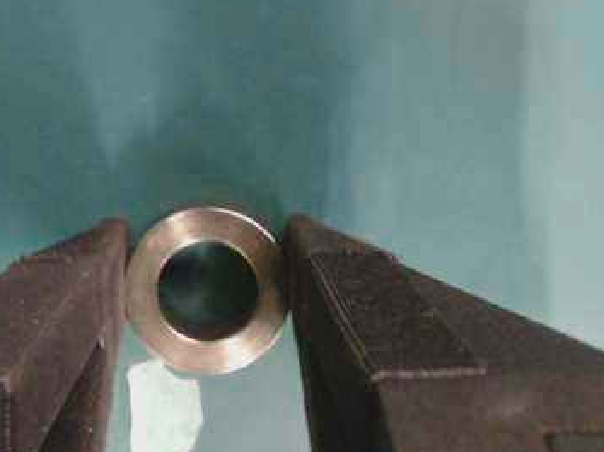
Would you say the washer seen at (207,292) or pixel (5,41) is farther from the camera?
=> That's the washer seen at (207,292).
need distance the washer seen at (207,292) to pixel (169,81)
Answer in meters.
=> That's roughly 0.037 meters.
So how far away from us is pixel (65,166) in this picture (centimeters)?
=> Somewhere near 14.6 centimeters.
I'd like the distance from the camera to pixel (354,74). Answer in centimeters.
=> Roughly 14.8 centimeters.
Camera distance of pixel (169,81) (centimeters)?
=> 14.5 centimeters, roughly.
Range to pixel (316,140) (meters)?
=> Roughly 0.149 meters from the viewpoint.
